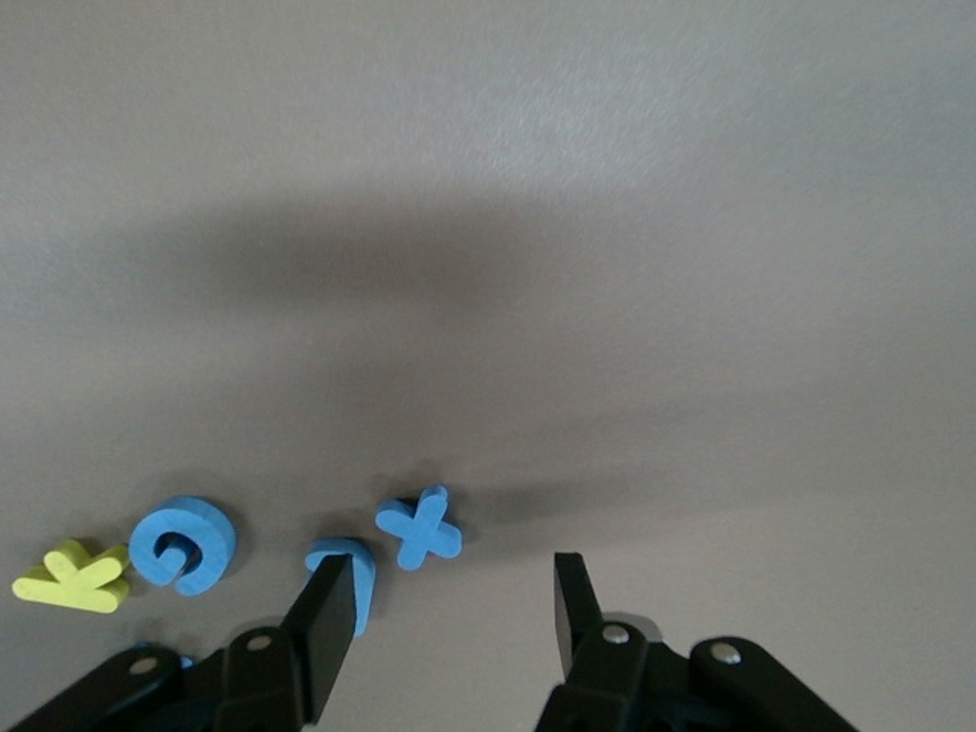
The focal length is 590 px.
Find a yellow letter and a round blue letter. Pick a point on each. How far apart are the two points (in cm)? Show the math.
Yellow letter: at (70, 577), depth ≈ 19.4 cm
Round blue letter: at (185, 543), depth ≈ 19.7 cm
Gap across the image ≈ 3.9 cm
Depth gap = 19.7 - 19.4 = 0.3 cm
Total distance = √(gap across the image² + depth gap²) = √(3.9² + 0.3²) = 3.9 cm
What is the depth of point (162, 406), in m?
0.186
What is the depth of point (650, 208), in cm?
17.5
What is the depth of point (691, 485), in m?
0.201
